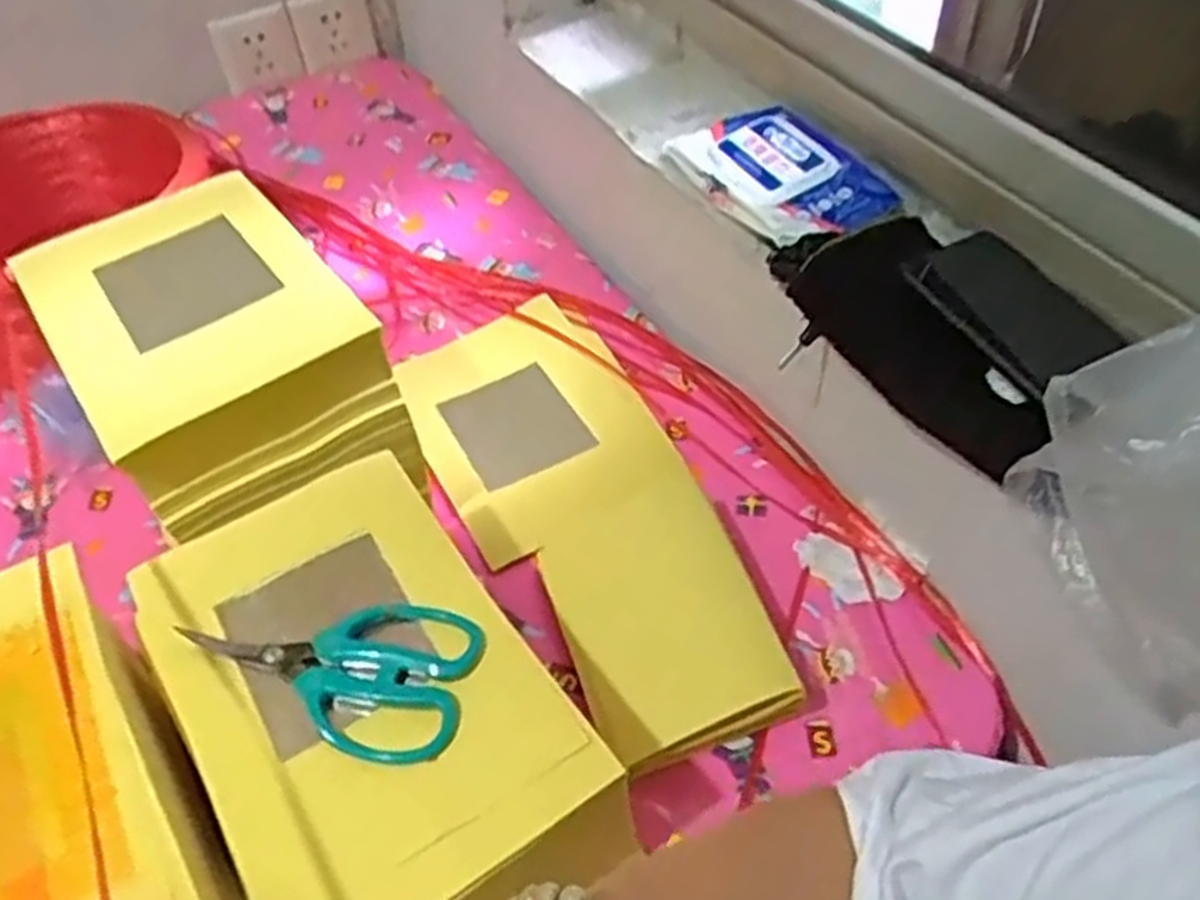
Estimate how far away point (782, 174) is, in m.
0.68
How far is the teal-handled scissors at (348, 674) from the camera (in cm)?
49.8
